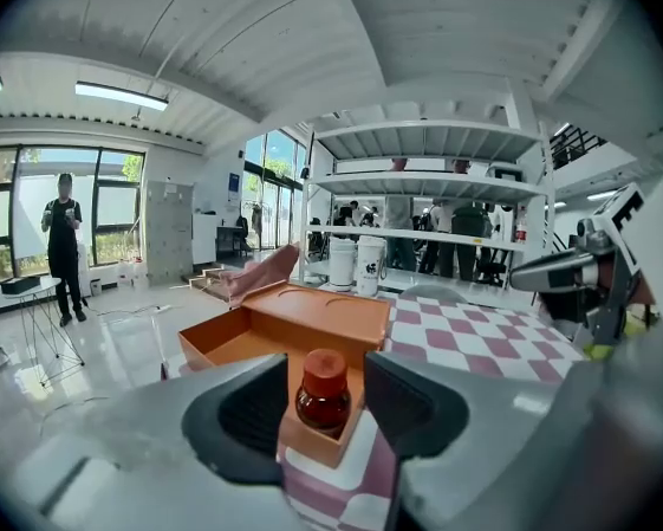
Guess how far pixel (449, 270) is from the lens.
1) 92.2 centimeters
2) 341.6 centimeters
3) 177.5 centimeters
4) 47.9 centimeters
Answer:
3
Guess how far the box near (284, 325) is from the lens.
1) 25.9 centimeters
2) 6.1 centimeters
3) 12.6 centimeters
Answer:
1
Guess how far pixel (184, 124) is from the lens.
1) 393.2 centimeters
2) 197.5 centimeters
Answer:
2
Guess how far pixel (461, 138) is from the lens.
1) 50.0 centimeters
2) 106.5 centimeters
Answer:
2
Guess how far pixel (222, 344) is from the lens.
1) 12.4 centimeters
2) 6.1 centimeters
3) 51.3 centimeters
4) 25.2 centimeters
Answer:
4
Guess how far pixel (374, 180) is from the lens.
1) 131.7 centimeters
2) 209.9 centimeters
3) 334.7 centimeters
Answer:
1
